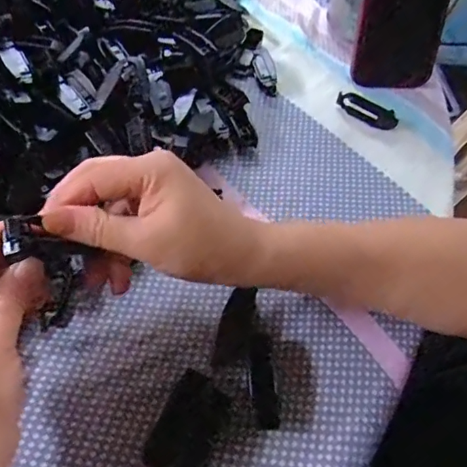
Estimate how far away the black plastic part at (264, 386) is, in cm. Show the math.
Endpoints: (255, 332), (269, 430)
Actual size: about 5.9 cm
Apparent size = sqrt((269 - 255)^2 + (430 - 332)^2) = 99 px
Focal length: about 490 px
Distance = focal length * actual size / apparent size = 490 * 5.9 / 99 = 29.2 cm
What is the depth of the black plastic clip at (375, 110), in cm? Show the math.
Endpoints: (337, 97), (397, 124)
Actual size: about 5.7 cm
Apparent size = sqrt((397 - 337)^2 + (124 - 97)^2) = 66 px
Distance = focal length * actual size / apparent size = 490 * 5.7 / 66 = 42.3 cm
